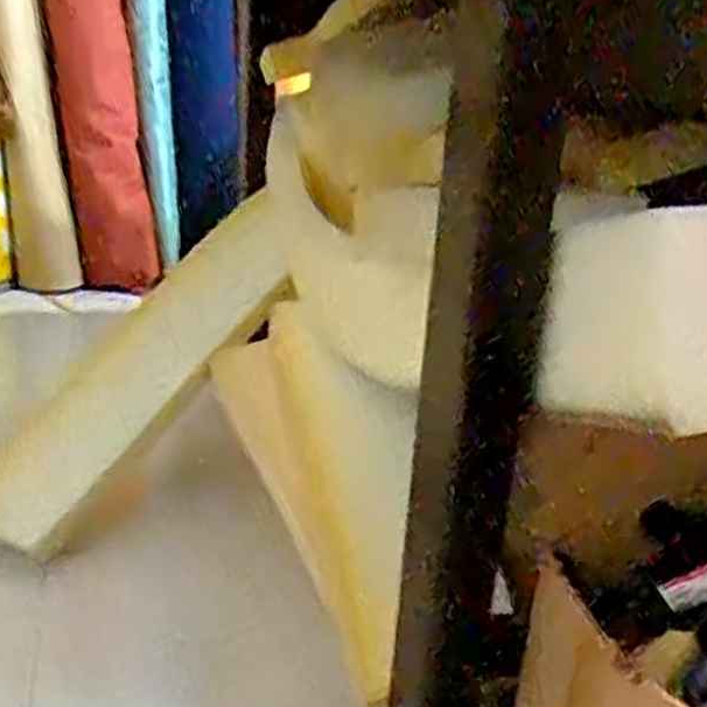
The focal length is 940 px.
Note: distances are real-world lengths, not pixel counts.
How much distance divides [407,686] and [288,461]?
0.409 meters

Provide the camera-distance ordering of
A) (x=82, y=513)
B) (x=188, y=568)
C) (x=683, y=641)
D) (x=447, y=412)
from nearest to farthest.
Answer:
(x=683, y=641), (x=447, y=412), (x=82, y=513), (x=188, y=568)

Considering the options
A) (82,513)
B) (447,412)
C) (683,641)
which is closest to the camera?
(683,641)

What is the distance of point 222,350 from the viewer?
113.2 centimetres

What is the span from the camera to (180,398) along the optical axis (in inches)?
42.02

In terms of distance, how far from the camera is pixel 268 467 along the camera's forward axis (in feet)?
3.627

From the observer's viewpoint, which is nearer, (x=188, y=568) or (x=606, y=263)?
(x=606, y=263)

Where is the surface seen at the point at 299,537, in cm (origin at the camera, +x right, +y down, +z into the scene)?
(-6.8, 23.2, 117.4)

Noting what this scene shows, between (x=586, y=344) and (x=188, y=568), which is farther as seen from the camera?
(x=188, y=568)

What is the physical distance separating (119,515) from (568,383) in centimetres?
60.5

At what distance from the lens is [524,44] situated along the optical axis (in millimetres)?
554

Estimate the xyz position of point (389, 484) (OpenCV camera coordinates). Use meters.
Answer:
(0.045, 0.168, 1.196)

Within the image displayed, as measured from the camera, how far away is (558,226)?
0.585 metres

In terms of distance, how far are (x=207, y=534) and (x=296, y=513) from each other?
11.4 cm

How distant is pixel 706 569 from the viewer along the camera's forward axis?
0.597 m

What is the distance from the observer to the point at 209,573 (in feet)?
3.736

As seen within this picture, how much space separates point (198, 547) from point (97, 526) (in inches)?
5.46

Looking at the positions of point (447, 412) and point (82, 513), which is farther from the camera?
point (82, 513)

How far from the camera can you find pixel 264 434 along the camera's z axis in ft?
3.546

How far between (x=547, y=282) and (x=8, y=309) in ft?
3.977

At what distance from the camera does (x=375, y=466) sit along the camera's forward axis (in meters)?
1.177

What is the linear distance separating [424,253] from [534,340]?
1.286 ft

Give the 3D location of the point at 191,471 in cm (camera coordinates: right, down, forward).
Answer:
(-18.7, 13.7, 107.5)
